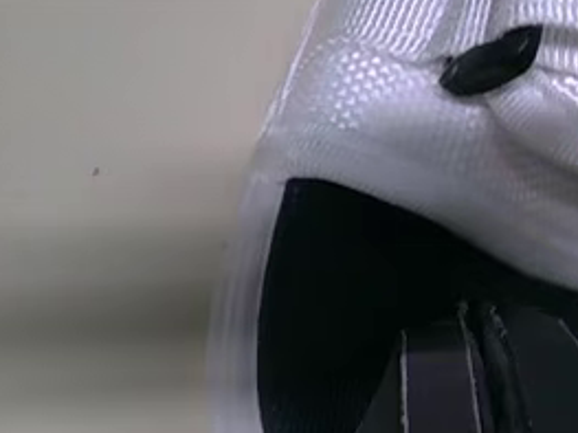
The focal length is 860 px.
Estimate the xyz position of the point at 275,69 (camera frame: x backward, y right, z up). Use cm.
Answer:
(-13.7, -0.2, 2.3)

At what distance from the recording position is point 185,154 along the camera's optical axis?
0.414ft

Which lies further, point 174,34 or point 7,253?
point 174,34

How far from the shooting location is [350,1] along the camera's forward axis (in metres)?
0.105

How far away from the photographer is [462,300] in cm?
10.5

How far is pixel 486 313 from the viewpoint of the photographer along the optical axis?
9.1 cm

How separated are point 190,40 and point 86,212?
1.31 inches

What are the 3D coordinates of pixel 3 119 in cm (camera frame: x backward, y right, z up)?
(-12.3, -3.8, 1.3)

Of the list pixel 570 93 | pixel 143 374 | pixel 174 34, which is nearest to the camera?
pixel 570 93

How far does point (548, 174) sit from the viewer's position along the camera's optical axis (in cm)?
9.5

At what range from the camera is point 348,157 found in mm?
101

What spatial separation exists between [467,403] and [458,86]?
3.7cm

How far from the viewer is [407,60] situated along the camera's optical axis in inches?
3.87

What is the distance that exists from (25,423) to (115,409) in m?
0.010

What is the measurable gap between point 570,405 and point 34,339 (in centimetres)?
6.8

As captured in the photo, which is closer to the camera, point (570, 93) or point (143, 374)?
point (570, 93)

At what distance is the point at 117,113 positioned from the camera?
12.7 centimetres

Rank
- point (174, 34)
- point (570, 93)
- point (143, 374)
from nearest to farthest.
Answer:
point (570, 93) < point (143, 374) < point (174, 34)

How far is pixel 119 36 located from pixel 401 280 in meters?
0.058

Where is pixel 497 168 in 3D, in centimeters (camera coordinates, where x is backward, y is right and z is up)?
(-9.6, 2.4, 0.5)

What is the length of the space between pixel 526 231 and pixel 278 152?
3.1cm

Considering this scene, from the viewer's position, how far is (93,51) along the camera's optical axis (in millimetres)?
131

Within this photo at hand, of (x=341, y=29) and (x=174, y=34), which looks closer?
(x=341, y=29)
